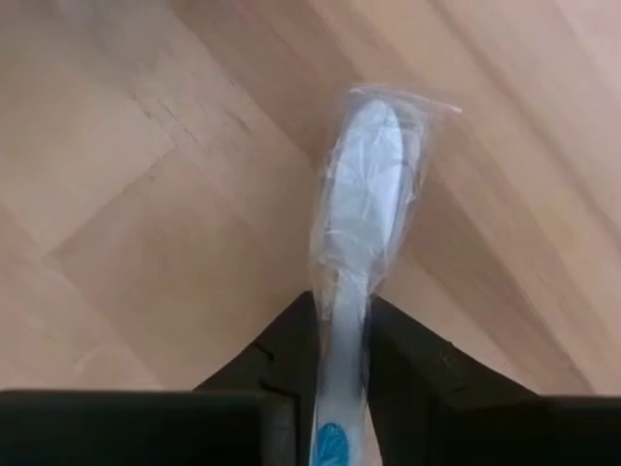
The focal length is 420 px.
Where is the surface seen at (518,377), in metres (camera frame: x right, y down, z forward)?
(0.059, 0.041, 0.120)

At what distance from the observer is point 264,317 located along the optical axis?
0.11 m

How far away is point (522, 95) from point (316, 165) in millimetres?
57

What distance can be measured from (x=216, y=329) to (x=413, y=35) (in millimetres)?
92

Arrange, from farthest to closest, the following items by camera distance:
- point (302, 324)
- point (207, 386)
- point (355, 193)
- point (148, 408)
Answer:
point (355, 193)
point (302, 324)
point (207, 386)
point (148, 408)

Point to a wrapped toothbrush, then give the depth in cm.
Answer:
(359, 206), 10.4 cm

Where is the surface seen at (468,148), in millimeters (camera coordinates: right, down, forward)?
(42, -22, 110)

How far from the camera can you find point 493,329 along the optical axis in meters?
0.12

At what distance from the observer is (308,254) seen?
0.11 m

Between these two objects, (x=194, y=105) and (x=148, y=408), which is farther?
(x=194, y=105)

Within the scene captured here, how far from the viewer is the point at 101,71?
0.10 meters

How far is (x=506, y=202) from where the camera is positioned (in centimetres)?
11.3

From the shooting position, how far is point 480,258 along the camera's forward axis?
0.11m

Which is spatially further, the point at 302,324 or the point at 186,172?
the point at 186,172

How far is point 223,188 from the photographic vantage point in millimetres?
108

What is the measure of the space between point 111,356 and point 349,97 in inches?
3.73

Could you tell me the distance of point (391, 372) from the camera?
7.7 centimetres

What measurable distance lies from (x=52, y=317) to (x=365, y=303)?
0.279 ft
